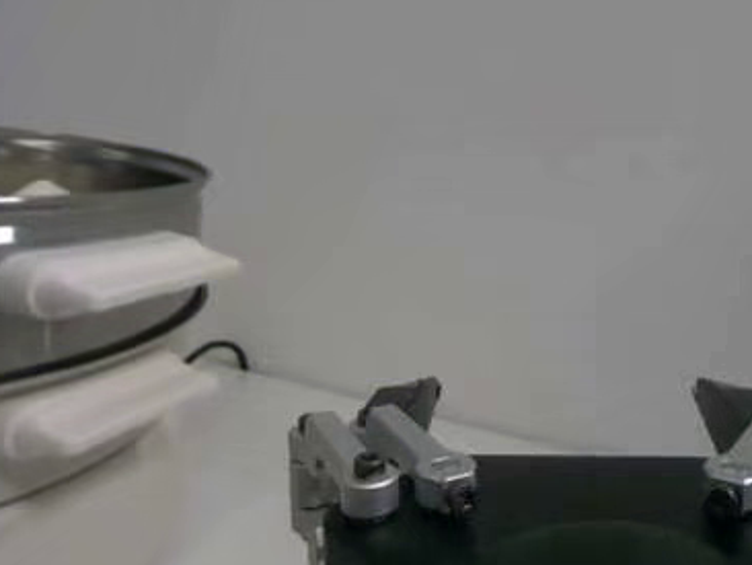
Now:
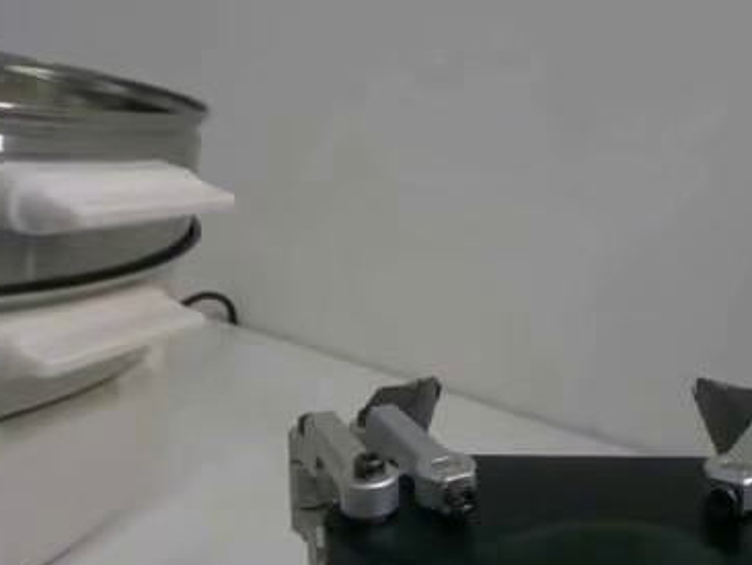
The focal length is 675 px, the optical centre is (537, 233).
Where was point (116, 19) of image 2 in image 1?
[108, 78]
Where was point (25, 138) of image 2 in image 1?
[36, 227]
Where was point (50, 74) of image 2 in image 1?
[53, 145]
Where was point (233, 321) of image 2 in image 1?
[243, 367]
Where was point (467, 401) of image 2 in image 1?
[475, 429]
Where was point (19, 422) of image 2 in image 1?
[46, 496]
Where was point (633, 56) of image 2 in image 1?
[616, 82]
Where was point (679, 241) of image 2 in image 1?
[673, 259]
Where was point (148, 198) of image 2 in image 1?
[157, 273]
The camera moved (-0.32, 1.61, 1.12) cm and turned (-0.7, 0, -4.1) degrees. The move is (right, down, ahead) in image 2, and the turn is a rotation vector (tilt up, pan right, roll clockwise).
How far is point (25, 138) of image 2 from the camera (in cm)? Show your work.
Match in image 1: (36, 227)
Lens distortion: small
Corrected for the turn = (36, 227) rotated by (0.7, 0, 4.1) degrees = (38, 183)
Shift in y = 183 − 138 = 45 px
Pixels from centre = 183 − 233 = -50 px
Depth = (focal length × move down − pixels from centre × move ahead) / shift = (675 × 1.61 − (-50) × 1.12) / 45 = (1086.75 − (-56)) / 45 = 1142.75 / 45 = 25.4 cm
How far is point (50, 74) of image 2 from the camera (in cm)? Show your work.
Match in image 1: (53, 145)
Lens distortion: small
Corrected for the turn = (53, 145) rotated by (0.7, 0, 4.1) degrees = (60, 102)
Shift in y = 102 − 74 = 28 px
Pixels from centre = 102 − 233 = -131 px
Depth = (focal length × move down − pixels from centre × move ahead) / shift = (675 × 1.61 − (-131) × 1.12) / 28 = (1086.75 − (-146.72)) / 28 = 1233.47 / 28 = 44.1 cm
